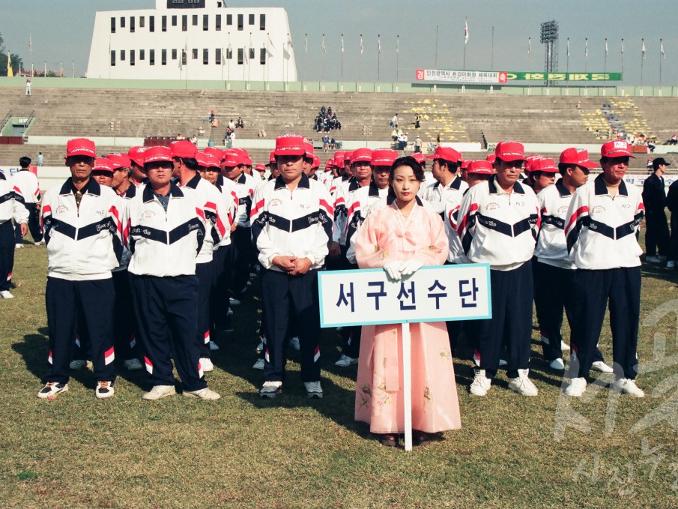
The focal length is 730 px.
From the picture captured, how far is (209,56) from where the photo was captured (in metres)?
75.8

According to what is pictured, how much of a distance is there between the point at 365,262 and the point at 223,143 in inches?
1672

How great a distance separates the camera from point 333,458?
5301mm

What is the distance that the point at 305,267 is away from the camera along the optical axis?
665 cm

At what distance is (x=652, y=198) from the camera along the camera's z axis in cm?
1592

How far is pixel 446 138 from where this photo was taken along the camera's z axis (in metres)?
49.6

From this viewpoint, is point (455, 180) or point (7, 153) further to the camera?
point (7, 153)

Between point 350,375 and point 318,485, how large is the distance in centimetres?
286

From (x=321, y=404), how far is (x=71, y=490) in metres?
2.43

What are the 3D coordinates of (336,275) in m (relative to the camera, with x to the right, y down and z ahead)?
(-0.02, 0.15, 5.34)

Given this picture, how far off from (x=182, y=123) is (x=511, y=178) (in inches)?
1876

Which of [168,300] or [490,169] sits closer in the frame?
[168,300]

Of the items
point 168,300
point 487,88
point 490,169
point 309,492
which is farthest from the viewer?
point 487,88

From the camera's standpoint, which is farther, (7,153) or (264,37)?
(264,37)

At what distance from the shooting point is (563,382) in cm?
731

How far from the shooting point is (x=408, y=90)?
59270 mm

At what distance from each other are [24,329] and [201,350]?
3.13m

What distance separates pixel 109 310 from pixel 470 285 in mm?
3476

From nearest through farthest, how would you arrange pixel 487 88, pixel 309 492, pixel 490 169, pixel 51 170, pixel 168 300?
pixel 309 492, pixel 168 300, pixel 490 169, pixel 51 170, pixel 487 88

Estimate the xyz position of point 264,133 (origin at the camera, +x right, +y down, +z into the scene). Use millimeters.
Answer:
(-4989, -8084, 48540)

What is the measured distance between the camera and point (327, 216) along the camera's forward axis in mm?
6892

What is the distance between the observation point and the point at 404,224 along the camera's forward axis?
18.4 feet

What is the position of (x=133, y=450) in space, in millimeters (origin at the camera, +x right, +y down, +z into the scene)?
(-1535, 1468, 5457)
